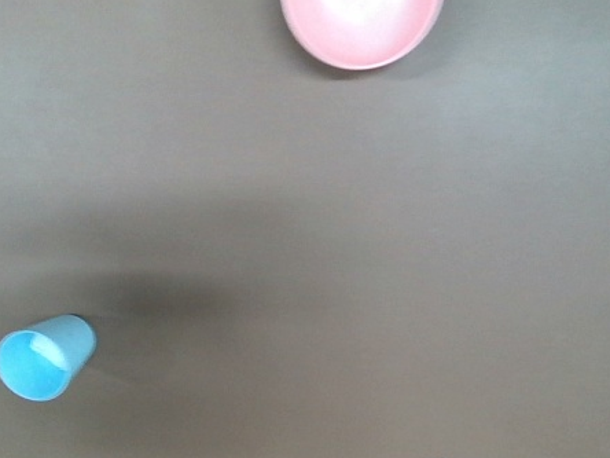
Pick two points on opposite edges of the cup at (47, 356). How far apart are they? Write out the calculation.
Physical span: about 7.4 cm
Opposite edges: (35, 325), (61, 393)
Apparent span = sqrt((61 - 35)^2 + (393 - 325)^2) = 73 px
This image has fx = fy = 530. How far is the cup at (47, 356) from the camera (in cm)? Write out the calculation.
Distance from the camera = focal length * physical span / apparent span = 530 * 7.4 / 73 = 53.7 cm
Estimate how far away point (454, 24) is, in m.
0.491
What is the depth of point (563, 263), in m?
0.537
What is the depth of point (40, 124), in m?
0.554
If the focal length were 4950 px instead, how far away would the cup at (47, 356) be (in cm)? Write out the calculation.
Distance from the camera = focal length * physical span / apparent span = 4950 * 7.4 / 73 = 501.8 cm
